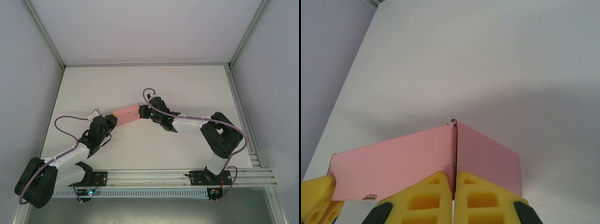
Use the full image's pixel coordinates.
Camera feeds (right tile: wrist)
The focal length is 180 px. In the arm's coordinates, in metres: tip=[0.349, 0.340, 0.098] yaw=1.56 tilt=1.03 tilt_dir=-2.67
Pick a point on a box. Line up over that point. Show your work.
Box: pixel (394, 163)
Where the gripper would land: (498, 183)
Gap right in the image ≈ -0.045 m
Gap up in the image ≈ 0.012 m
Image right, in the arm's axes = (cos(yaw), sin(yaw)) = (cos(1.56), sin(1.56)) = (0.011, 1.000)
Image up, in the arm's axes = (-sin(yaw), cos(yaw)) = (-1.000, 0.011)
Move = gap right × image right + gap up × image up = -0.045 × (0.011, 1.000) + 0.012 × (-1.000, 0.011) = (-0.012, -0.045) m
Target = tip + move = (0.349, 0.340) + (-0.012, -0.045) = (0.337, 0.295) m
Length of the move = √((-0.012)² + (-0.045)²) = 0.047 m
Lined up before moving (within 0.02 m)? 0.047 ≥ 0.02, so no
